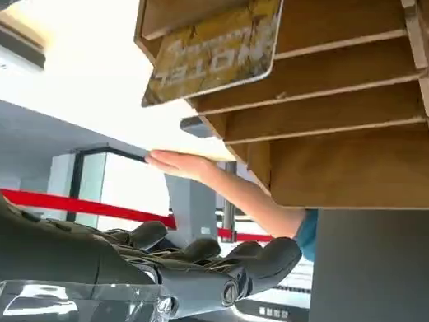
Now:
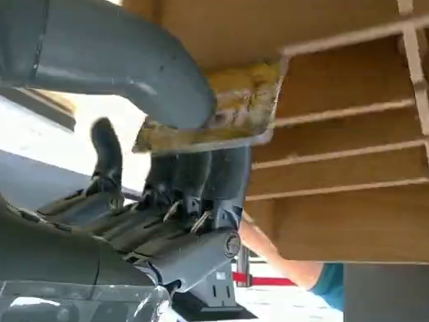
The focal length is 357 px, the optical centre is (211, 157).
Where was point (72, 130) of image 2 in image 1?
[41, 68]
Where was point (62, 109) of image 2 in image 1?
[33, 44]
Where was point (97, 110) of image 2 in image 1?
[68, 46]
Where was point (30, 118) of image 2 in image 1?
out of view
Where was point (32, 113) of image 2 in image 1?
out of view
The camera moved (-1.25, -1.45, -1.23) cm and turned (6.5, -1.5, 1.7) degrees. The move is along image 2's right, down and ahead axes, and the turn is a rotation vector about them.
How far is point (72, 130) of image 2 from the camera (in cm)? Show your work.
Same point in image 1: (41, 68)
Lens distortion: small
Without the rotation = (41, 68) rotated by (-6.5, 1.5, -1.7) degrees = (54, 116)
Parallax in x = 54 - 72 = -18 px
Pixels from centre = 54 - 211 = -157 px
Depth = (focal length * move right - pixels from centre * move ahead) / parallax = (357 * (-1.25) - (-157) * (-1.23)) / (-18) = (-446.25 - 193.11) / (-18) = -639.36 / (-18) = 35.5 cm
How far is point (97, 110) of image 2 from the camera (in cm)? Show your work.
Same point in image 1: (68, 46)
Lens distortion: small
Without the rotation = (68, 46) rotated by (-6.5, 1.5, -1.7) degrees = (80, 94)
Parallax in x = 80 - 97 = -17 px
Pixels from centre = 80 - 211 = -131 px
Depth = (focal length * move right - pixels from centre * move ahead) / parallax = (357 * (-1.25) - (-131) * (-1.23)) / (-17) = (-446.25 - 161.13) / (-17) = -607.38 / (-17) = 35.7 cm
